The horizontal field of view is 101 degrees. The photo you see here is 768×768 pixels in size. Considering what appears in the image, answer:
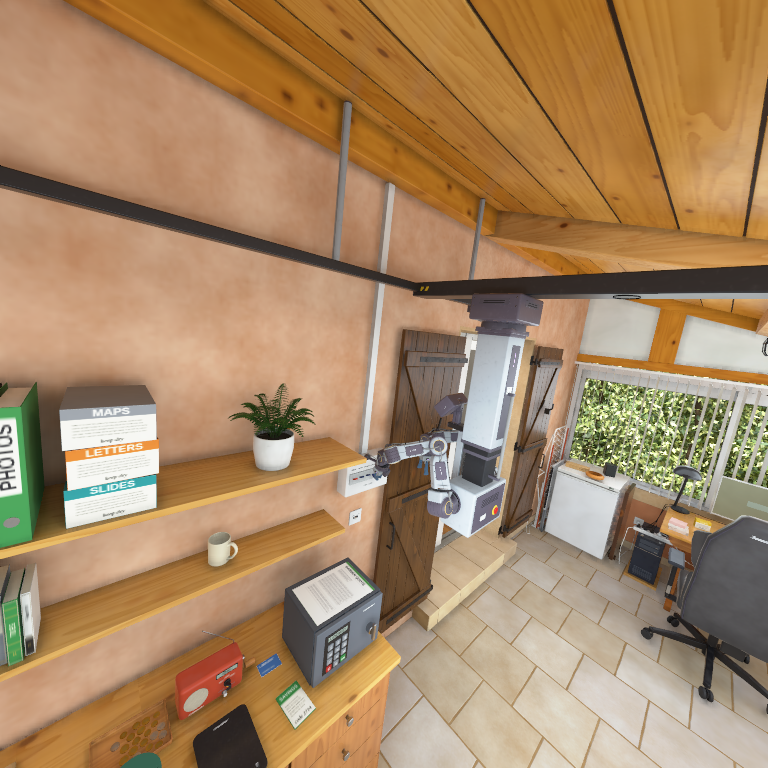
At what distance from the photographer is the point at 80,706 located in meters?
1.093

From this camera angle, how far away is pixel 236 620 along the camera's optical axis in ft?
4.725

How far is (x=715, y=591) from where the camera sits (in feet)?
6.930

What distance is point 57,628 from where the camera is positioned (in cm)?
91.7

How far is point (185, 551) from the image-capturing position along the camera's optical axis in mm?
1229

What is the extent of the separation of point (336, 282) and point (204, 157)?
2.044ft

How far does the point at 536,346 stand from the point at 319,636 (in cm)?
291.3

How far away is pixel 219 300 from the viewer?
113.9cm

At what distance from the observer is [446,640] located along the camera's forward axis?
232.5 centimetres

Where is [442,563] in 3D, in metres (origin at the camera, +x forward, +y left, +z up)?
(2.929, -0.546, -1.677)

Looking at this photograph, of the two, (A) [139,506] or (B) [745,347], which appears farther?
(B) [745,347]

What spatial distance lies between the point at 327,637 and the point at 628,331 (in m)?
4.224

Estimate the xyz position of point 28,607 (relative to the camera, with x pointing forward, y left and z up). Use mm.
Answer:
(822, 932, -586)

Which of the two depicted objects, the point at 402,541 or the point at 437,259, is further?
the point at 402,541

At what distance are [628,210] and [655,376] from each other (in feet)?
9.608

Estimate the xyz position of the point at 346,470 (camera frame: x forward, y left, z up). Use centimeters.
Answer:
(161.7, 19.3, -44.6)

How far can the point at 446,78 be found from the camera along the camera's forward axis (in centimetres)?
88.6

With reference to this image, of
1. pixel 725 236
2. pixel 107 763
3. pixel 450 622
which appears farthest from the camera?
pixel 450 622

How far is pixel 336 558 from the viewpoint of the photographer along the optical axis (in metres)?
1.798

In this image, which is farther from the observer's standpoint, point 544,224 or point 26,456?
point 544,224

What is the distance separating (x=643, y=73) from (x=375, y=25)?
2.040 feet

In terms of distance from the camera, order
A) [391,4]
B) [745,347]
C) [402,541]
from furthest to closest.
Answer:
[745,347] > [402,541] > [391,4]

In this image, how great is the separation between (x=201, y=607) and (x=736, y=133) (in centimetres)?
229.2
